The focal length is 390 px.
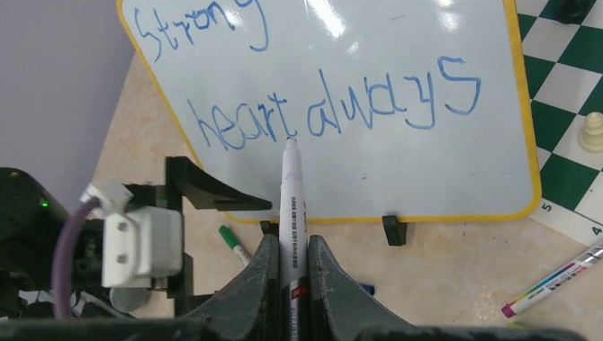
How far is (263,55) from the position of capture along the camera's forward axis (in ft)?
1.119

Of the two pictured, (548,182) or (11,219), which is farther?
(548,182)

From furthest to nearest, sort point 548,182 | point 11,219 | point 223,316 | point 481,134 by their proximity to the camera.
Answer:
point 548,182 > point 481,134 > point 11,219 > point 223,316

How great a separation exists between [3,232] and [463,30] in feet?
1.025

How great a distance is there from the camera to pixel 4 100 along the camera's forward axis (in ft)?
2.411

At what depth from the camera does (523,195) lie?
0.286 m

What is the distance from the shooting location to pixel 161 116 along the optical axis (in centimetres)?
71.2

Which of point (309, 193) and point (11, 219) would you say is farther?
point (309, 193)

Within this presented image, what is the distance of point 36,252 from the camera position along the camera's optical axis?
253mm

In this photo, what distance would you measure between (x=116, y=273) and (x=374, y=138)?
8.47 inches

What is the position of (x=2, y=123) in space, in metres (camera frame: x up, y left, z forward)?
(0.087, 0.559, 0.734)

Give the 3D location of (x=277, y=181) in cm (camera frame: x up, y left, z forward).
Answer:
(-1.2, 2.5, 41.1)

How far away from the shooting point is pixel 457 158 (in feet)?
0.976

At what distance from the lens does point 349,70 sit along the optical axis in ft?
1.010

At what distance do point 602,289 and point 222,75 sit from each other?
0.358 meters

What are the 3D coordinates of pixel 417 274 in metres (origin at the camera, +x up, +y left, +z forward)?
(-0.097, -0.108, 0.356)

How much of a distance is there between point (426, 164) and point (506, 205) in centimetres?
6.9

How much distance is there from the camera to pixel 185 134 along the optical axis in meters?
0.450

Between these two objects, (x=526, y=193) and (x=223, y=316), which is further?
(x=526, y=193)

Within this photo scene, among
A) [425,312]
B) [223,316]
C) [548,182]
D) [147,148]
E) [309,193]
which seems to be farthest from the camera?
[147,148]

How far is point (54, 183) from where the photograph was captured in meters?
0.807

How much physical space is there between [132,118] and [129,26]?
40.4 cm

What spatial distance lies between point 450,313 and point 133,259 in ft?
0.850
